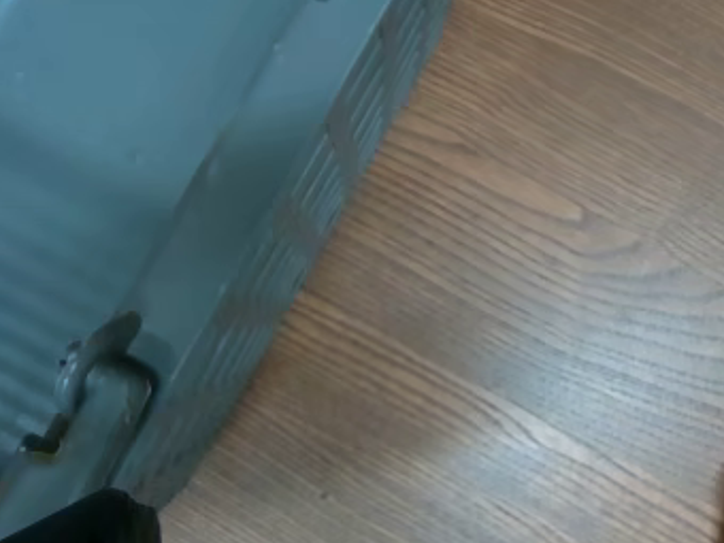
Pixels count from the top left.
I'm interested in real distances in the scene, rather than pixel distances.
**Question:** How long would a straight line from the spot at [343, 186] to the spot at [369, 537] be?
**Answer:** 20.0 cm.

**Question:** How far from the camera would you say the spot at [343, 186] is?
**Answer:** 35.5 cm.

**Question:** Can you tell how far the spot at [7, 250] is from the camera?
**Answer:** 42.7 cm.

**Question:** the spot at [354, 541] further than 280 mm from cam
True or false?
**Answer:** True.

